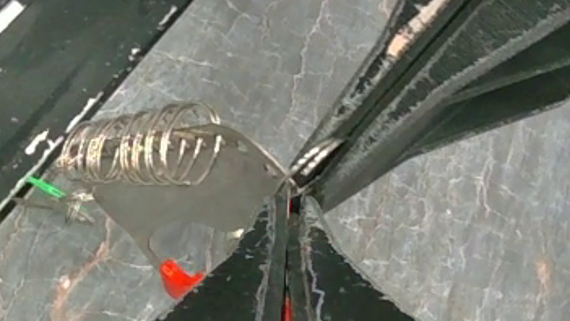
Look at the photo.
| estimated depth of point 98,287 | 36.9 cm. |
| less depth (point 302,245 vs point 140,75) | Point 302,245. |
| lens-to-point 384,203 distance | 47.0 cm. |
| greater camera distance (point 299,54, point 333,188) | Point 299,54. |
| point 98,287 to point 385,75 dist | 26.4 cm. |
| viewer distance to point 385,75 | 14.9 cm. |
